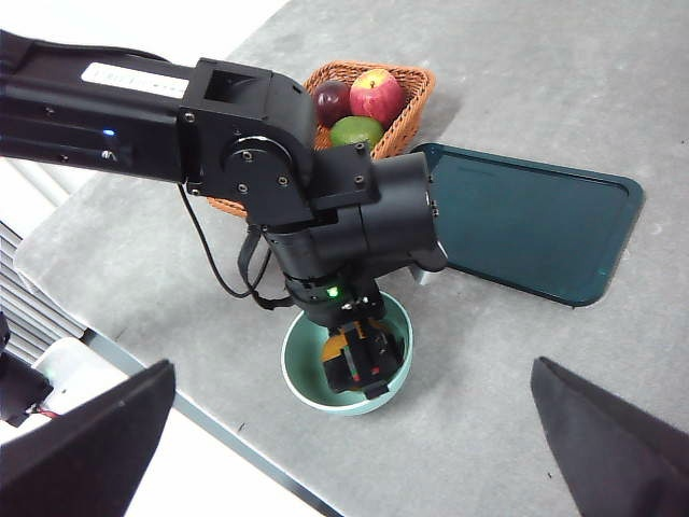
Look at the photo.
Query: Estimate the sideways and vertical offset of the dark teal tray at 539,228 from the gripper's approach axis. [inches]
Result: 7.5 inches right, then 3.2 inches down
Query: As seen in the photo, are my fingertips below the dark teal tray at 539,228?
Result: yes
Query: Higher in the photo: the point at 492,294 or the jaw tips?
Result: the point at 492,294
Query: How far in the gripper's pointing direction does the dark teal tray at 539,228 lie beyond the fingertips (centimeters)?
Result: 37.2 centimeters
